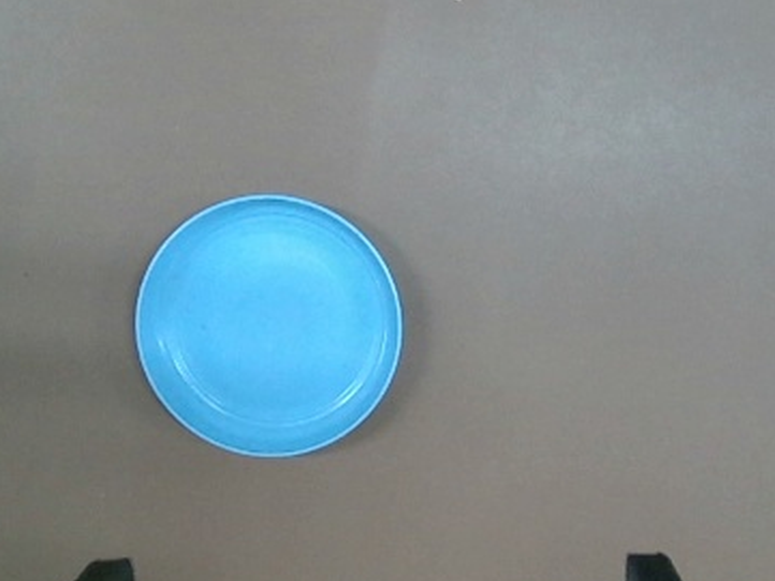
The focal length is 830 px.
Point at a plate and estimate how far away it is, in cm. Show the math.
Location: (267, 309)
Edge pixels: (136, 325), (400, 325)
Span in pixels = 400 - 136 = 264 px
Real span ≈ 19.8 cm
Distance from the camera = focal length * real span / span in pixels = 830 * 19.8 / 264 = 62.2 cm
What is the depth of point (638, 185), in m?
0.635
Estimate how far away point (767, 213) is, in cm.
63.9
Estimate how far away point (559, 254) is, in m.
0.640
